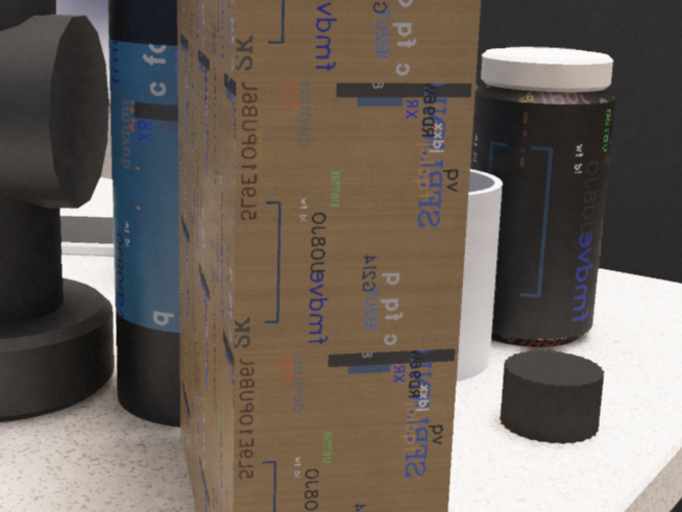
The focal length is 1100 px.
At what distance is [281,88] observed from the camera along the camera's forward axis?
0.793 ft

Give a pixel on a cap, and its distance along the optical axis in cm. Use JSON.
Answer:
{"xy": [552, 396], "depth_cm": 43.2}

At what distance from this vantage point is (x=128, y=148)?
41.9 centimetres

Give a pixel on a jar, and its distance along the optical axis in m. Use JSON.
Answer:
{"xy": [545, 187], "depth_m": 0.518}

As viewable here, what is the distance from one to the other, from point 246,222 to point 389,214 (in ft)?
0.109

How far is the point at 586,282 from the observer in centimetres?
54.0

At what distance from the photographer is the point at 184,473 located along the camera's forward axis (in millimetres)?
400

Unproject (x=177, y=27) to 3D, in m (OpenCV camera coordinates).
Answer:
(-0.058, -0.081, 0.390)

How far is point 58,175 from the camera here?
42.2 cm

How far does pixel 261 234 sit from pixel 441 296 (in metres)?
0.047

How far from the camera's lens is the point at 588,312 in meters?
0.548

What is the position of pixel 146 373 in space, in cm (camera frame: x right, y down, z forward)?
(-7.8, 4.7, 43.8)

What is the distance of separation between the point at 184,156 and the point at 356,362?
142 millimetres

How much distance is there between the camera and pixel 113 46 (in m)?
0.419

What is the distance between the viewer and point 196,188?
1.104 ft
